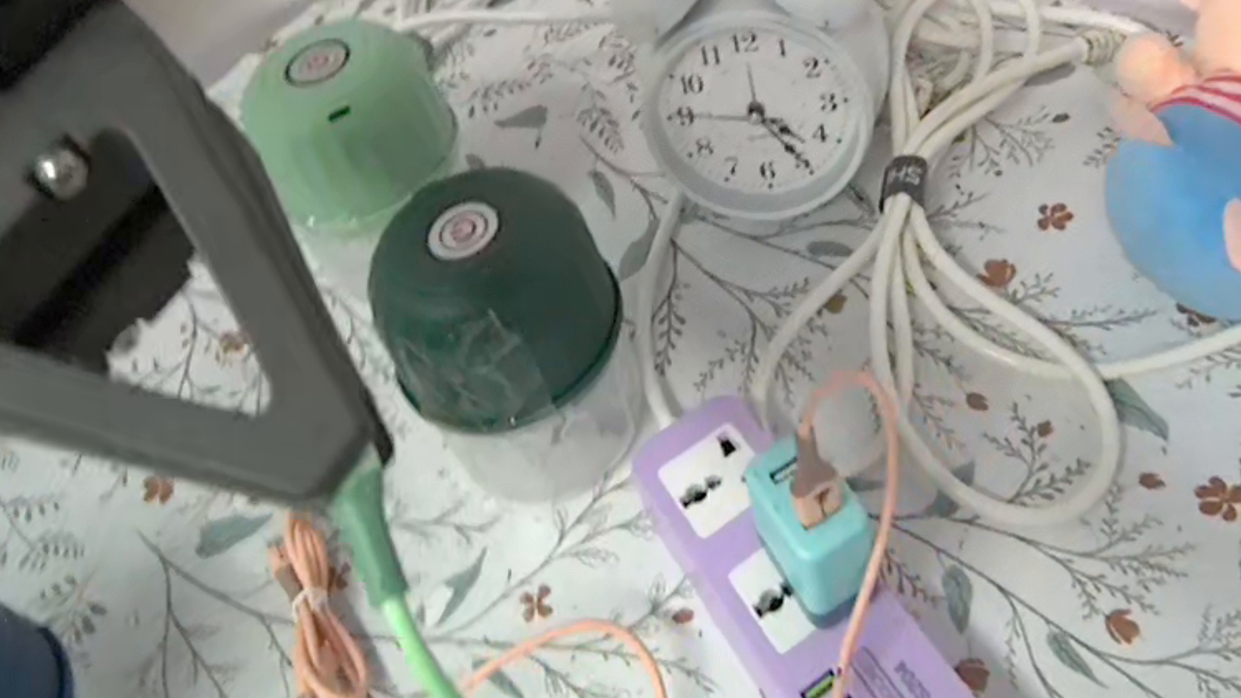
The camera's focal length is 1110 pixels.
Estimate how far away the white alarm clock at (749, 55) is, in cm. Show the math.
Real span ≈ 10.4 cm
Edges: (643, 85), (879, 20)
Apparent span = √((879 - 643)² + (85 - 20)²) = 245 px
Depth = focal length × real span / apparent span = 1110 × 10.4 / 245 = 47.1 cm
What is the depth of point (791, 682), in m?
0.353
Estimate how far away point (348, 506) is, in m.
0.173
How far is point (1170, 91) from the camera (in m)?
0.446
